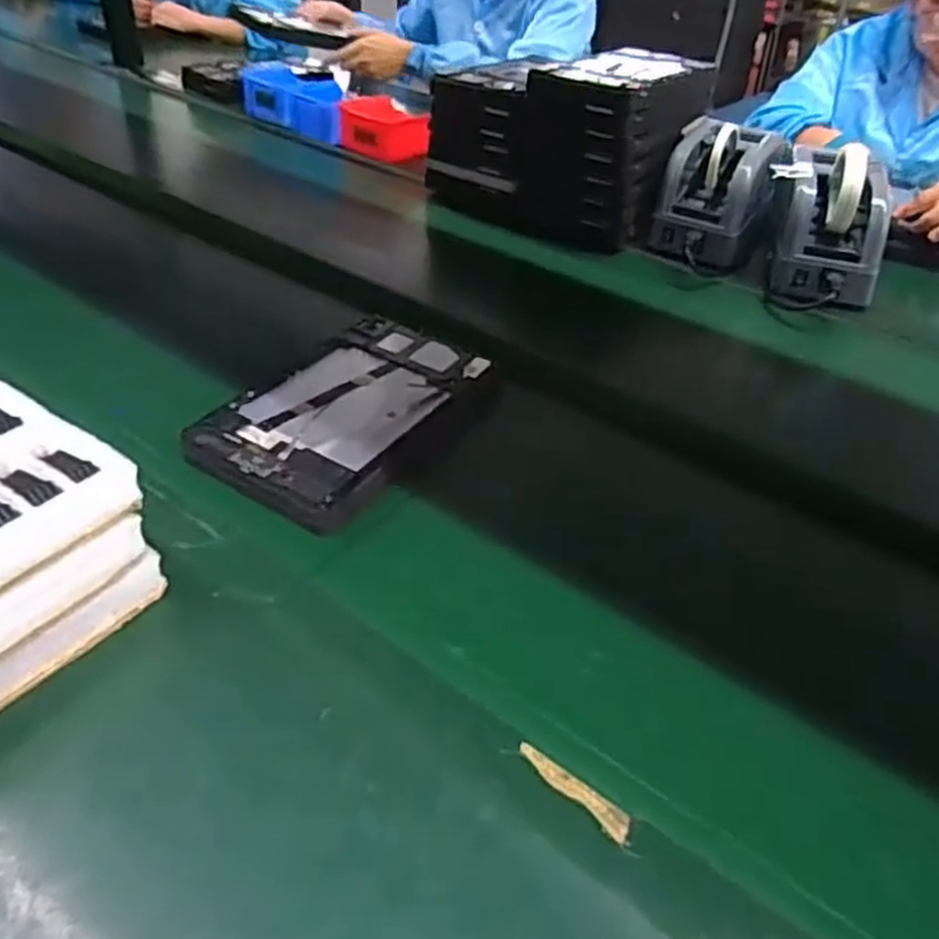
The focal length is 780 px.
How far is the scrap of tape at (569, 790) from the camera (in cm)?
42.4
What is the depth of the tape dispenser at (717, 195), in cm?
98.8
